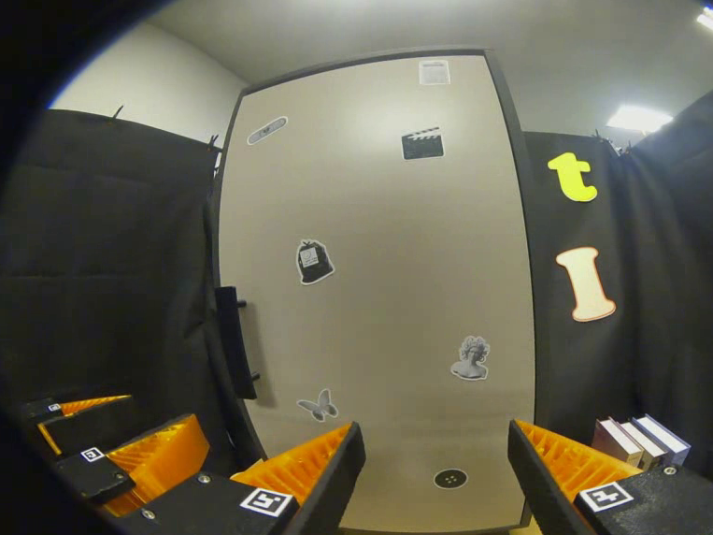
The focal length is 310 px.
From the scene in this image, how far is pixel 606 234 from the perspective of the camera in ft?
2.740

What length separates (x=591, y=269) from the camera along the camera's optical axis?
808mm

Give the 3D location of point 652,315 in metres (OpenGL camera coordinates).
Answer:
(0.973, -0.162, -0.607)

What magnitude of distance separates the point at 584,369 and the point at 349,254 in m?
0.885

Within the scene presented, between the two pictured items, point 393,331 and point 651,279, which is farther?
point 651,279

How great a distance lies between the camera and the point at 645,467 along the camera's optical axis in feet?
0.589

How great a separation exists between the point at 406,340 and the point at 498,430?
172mm

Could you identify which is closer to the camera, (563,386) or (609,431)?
(609,431)

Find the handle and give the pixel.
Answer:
[235,342]

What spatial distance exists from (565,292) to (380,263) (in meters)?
0.830

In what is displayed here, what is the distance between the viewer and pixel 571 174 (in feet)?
3.238

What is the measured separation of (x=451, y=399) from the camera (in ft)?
0.968

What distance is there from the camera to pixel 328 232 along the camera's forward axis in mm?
351

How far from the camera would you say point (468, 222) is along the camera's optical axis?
294mm

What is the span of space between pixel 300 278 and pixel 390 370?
165 mm

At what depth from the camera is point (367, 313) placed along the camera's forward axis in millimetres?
332

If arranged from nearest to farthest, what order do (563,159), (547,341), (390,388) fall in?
(547,341) < (390,388) < (563,159)

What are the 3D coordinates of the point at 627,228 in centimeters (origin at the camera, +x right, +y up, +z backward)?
(103.2, 21.2, -79.4)
